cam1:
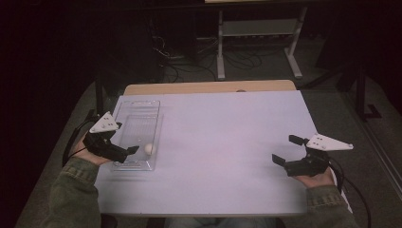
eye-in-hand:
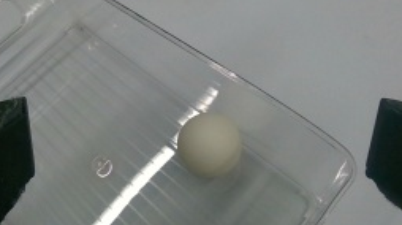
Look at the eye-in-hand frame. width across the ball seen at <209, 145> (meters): 0.041
